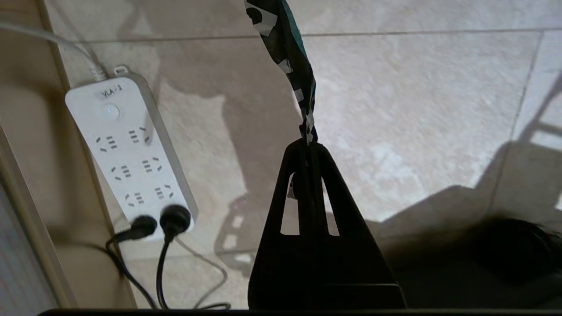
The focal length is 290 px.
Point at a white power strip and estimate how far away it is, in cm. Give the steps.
Position in the image: (112, 104)
Endpoints: (102, 173), (170, 140)
Span in pixels = √((170 - 102)² + (173 - 140)²) = 76 px
Real span ≈ 8.6 cm
Distance from the camera = focal length · real span / span in pixels = 290 · 8.6 / 76 = 32.8 cm
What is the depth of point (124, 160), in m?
0.333
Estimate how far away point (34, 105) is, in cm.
29.7
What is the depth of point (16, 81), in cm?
27.7
